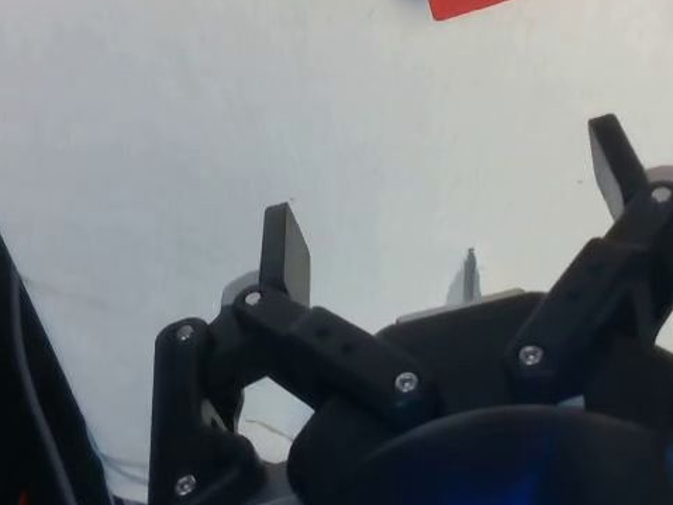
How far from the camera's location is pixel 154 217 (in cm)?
68.9

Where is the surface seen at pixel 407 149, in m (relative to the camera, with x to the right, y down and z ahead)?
(0.053, -0.076, 0.640)

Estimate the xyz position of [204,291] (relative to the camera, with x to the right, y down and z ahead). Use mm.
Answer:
(-115, 34, 743)

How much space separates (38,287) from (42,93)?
199mm

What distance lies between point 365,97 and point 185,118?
131 mm

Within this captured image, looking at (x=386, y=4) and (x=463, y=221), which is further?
(x=463, y=221)

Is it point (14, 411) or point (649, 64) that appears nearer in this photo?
point (649, 64)

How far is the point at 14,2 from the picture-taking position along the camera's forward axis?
57.0 cm

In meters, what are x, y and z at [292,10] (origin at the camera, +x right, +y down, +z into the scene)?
(-0.029, -0.157, 0.568)

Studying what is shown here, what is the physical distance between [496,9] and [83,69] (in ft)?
0.92

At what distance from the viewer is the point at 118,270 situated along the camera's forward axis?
0.73 metres

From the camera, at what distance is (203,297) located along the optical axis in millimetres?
748

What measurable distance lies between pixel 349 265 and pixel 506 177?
15.0 cm

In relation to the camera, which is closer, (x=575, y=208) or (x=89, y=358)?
(x=575, y=208)

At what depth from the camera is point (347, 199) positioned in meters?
0.67

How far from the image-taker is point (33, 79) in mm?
608

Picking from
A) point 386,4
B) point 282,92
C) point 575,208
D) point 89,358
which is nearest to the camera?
point 386,4

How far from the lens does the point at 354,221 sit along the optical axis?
27.03 inches

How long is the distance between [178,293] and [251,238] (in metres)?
0.09

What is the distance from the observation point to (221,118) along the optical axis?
0.62 metres

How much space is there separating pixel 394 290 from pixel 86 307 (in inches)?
10.76

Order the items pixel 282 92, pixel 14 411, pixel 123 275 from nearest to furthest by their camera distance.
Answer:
pixel 282 92
pixel 123 275
pixel 14 411

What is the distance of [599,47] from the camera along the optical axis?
0.58 metres
